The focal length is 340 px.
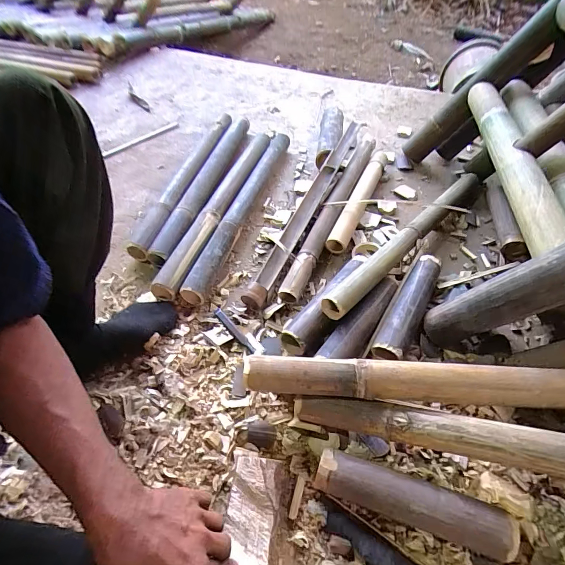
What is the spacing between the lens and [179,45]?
162.3cm

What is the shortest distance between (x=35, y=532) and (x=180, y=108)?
124.7 cm

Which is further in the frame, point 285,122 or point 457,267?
point 285,122

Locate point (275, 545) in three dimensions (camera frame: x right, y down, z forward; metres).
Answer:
(-0.010, 0.369, 0.477)

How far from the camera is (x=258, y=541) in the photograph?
1.462 ft

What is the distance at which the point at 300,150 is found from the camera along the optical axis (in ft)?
3.515

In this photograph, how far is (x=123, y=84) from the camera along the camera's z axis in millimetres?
1312

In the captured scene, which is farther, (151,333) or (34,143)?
(151,333)

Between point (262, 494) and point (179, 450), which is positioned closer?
point (262, 494)

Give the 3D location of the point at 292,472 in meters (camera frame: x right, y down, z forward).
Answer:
(0.016, 0.294, 0.526)

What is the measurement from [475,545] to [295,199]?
782 millimetres

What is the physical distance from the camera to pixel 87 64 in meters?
1.359

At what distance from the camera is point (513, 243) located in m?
0.779

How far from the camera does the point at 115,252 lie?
807 millimetres

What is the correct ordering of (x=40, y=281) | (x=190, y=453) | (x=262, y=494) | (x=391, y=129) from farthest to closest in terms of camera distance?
(x=391, y=129)
(x=190, y=453)
(x=262, y=494)
(x=40, y=281)

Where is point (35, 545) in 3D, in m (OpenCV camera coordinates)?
(-0.269, 0.286, 0.370)

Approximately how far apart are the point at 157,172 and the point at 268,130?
1.343ft

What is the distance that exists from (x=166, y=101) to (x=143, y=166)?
1.279 ft

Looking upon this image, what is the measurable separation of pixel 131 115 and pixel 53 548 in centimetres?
125.5

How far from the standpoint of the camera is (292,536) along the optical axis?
0.479 meters

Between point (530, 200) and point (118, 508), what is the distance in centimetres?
70.4

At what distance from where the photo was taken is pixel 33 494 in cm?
50.6

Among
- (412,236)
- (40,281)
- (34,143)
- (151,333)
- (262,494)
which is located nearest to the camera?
(40,281)
